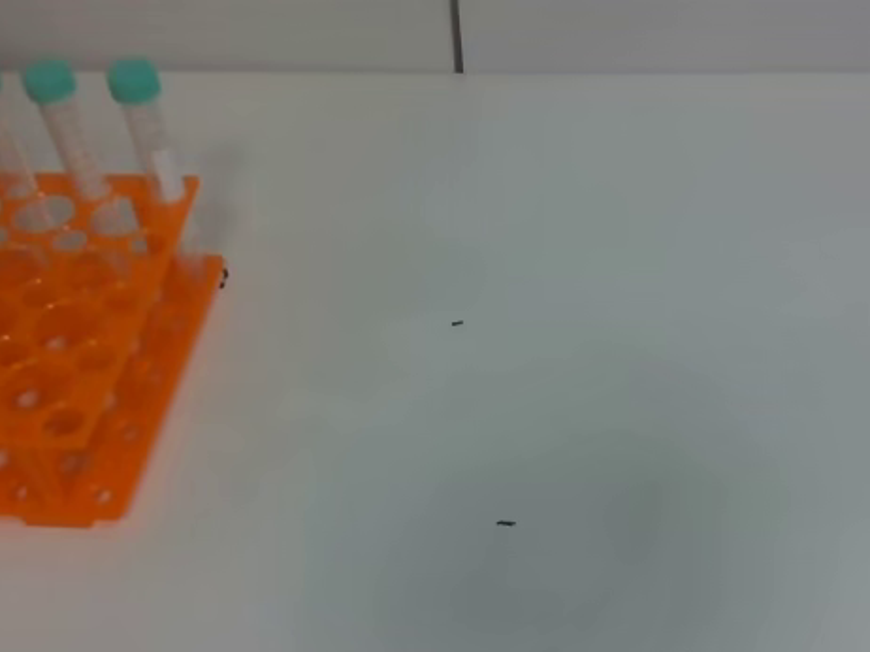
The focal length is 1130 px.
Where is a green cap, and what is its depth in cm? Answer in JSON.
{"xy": [49, 83], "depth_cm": 48.9}
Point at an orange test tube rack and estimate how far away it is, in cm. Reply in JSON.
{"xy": [49, 340], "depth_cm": 48.3}
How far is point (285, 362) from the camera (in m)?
0.536
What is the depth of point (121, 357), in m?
0.467
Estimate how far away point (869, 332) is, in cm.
52.8
